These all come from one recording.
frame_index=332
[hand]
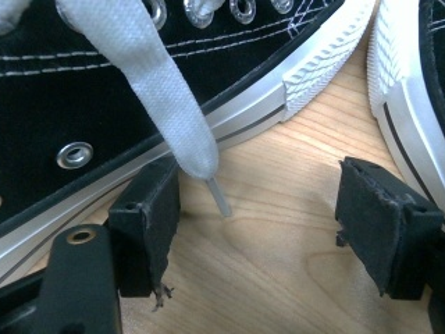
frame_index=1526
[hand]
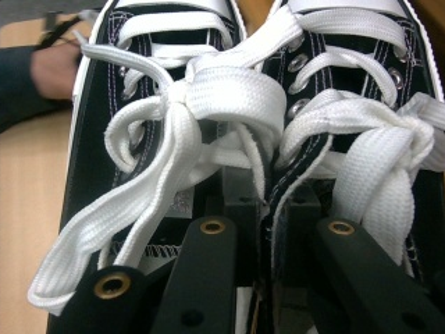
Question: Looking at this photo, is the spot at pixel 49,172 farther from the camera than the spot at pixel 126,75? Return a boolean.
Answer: True

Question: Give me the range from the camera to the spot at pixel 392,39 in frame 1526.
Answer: 12.2 cm

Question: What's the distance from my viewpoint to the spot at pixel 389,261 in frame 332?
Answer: 6.6 cm

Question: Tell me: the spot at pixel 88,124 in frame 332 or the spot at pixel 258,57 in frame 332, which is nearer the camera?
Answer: The spot at pixel 88,124 in frame 332

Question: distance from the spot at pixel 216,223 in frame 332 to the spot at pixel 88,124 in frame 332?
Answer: 5.6 cm

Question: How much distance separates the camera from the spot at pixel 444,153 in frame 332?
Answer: 8.8 cm

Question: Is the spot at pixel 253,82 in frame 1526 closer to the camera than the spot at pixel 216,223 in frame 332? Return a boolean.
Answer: True

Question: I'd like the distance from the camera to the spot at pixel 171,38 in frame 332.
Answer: 7.9 cm

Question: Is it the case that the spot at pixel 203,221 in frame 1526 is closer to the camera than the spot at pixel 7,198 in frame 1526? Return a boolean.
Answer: True

